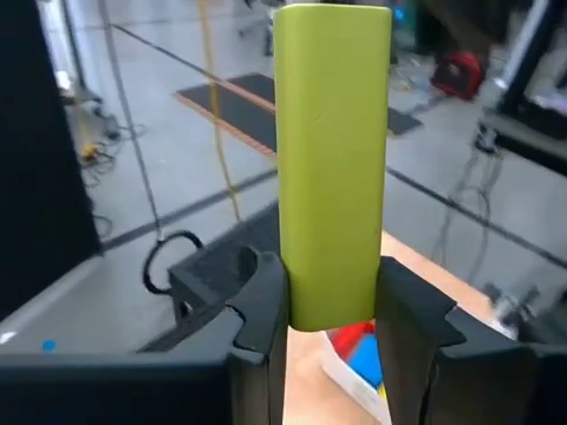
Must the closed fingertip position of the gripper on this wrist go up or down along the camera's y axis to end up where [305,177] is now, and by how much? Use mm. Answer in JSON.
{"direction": "up", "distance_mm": 28}

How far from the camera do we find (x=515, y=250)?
81.38 inches

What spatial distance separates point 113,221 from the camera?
1.976 metres

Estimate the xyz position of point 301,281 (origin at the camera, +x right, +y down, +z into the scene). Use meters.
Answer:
(0.004, 0.017, 0.092)

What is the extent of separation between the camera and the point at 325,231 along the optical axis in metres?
0.089

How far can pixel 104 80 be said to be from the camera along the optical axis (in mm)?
3286

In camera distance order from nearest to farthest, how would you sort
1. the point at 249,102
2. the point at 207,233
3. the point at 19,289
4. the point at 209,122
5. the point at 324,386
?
the point at 324,386 → the point at 19,289 → the point at 207,233 → the point at 209,122 → the point at 249,102

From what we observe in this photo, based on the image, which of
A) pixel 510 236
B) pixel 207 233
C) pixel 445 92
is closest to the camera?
pixel 207 233

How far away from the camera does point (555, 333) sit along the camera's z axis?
413 mm

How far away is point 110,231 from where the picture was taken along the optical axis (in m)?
1.910

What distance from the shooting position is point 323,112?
0.271ft

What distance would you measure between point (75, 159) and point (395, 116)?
265.8 cm

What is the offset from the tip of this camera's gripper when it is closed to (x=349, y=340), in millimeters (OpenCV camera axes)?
(79, 155, 410)

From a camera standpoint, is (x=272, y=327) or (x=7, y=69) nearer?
(x=272, y=327)

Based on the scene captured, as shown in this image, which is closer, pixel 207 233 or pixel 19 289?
pixel 19 289

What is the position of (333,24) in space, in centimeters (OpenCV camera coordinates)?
(1.0, -3.9, 7.9)

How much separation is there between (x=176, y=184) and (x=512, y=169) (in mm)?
2358

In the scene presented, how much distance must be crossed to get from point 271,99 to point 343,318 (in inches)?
135.13

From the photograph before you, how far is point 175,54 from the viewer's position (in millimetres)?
4079

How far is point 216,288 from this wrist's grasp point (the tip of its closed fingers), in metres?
0.879

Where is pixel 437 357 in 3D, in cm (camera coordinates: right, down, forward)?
(2.4, 2.3, 6.0)

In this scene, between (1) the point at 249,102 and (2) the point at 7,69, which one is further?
(1) the point at 249,102

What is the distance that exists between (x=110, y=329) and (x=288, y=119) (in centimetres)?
161.9

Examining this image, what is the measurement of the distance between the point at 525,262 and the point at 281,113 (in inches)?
91.16

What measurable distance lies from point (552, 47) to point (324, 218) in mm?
977

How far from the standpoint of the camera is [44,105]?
4.138 feet

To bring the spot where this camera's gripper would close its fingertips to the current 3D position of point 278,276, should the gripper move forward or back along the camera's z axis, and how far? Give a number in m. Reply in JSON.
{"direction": "back", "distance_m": 0.018}
